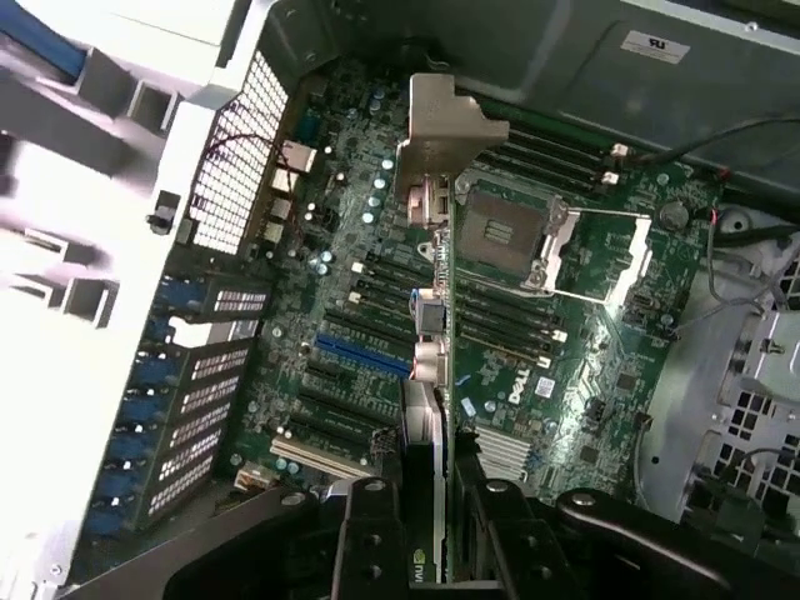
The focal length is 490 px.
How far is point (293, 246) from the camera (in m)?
0.36
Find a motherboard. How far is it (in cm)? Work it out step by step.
Pixel: (573, 249)
Endpoints: (253, 258), (660, 373)
Size in the image = √((660 - 253)² + (373 - 258)²) = 423 px
Actual size ≈ 30.1 cm
Distance from the camera = focal length × actual size / size in the image = 490 × 30.1 / 423 = 34.9 cm
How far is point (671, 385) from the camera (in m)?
0.36
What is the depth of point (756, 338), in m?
0.28
